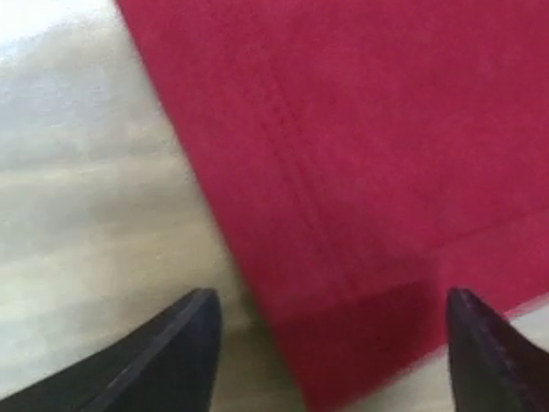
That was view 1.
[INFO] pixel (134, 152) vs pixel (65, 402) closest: pixel (65, 402)
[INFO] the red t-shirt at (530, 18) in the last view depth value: 15 cm
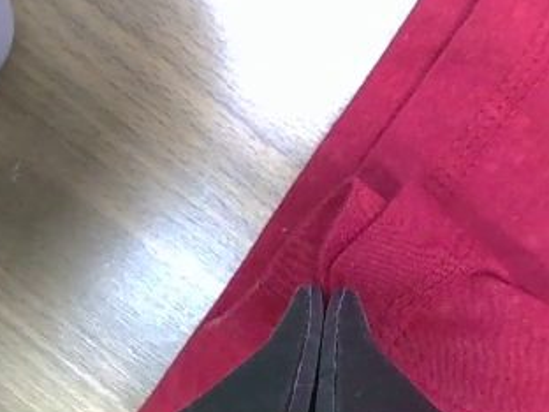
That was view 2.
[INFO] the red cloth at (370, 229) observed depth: 19 cm
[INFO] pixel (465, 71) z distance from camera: 18 cm
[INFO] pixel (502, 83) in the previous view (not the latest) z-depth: 15 cm
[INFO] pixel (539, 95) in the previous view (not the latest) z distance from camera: 15 cm
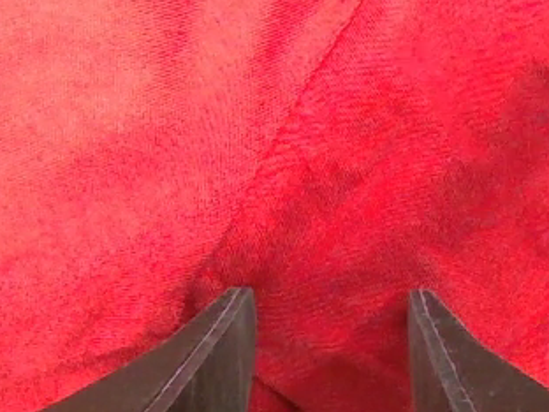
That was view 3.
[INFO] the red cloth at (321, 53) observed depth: 15 cm
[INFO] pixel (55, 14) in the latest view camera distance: 15 cm
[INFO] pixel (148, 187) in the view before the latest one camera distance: 19 cm
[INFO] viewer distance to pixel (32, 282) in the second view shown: 20 cm
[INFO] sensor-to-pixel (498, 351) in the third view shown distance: 16 cm
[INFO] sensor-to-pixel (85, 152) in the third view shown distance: 14 cm
